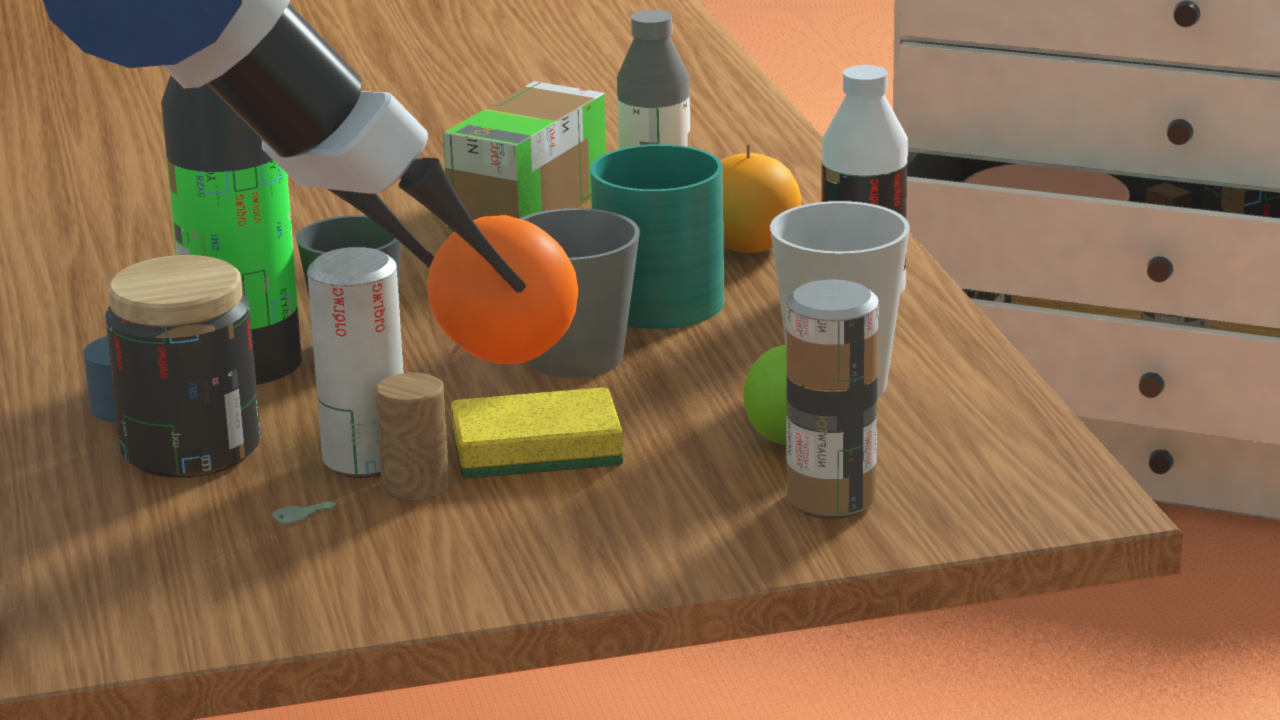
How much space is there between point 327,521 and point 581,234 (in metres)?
0.312

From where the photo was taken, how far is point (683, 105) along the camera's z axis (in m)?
2.087

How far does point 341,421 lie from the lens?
1725 mm

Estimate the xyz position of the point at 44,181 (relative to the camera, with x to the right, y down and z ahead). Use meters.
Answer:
(-0.464, -0.139, 2.223)

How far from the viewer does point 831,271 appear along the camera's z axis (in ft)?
5.805

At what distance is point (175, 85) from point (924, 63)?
1.407 metres

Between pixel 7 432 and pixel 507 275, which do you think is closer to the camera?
pixel 507 275

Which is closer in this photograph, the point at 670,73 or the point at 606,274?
the point at 606,274

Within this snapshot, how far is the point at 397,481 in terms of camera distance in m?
1.709

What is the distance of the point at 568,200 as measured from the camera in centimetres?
213.1

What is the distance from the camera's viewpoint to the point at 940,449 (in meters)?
1.760

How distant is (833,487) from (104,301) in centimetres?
60.5

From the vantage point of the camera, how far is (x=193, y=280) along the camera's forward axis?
1.732m

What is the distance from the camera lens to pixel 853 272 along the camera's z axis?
1.769 m

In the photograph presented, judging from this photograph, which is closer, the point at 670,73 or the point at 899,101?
the point at 670,73

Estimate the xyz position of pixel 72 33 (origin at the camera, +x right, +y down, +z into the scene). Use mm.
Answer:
(-279, -160, 1401)

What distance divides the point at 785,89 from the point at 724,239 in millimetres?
2485
